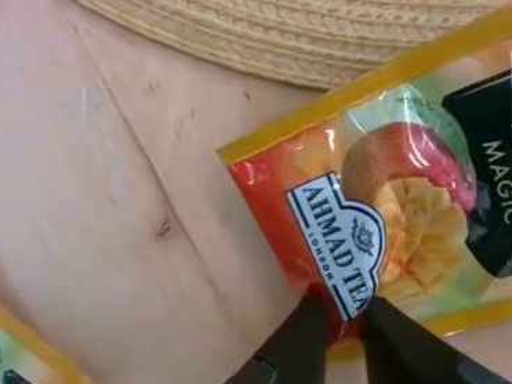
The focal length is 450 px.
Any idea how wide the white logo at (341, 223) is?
0.6 inches wide.

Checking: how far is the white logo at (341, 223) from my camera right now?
Close to 3.8 inches.

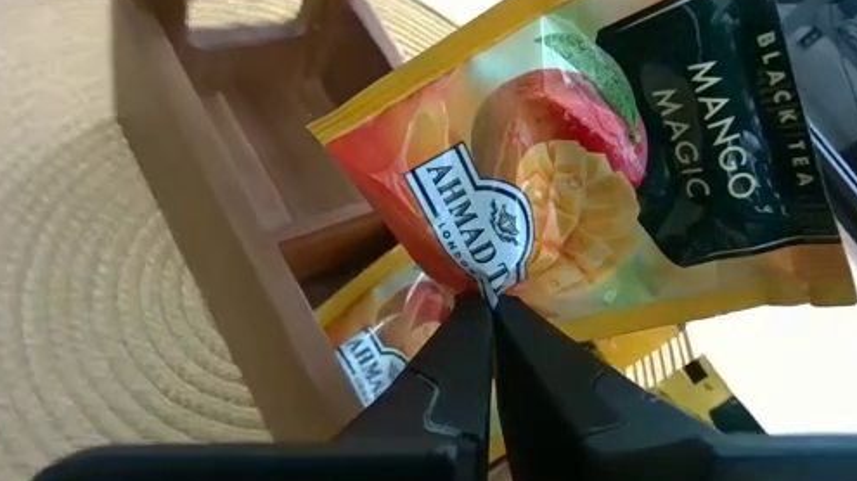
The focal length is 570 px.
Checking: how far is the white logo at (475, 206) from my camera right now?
Close to 4.3 inches.

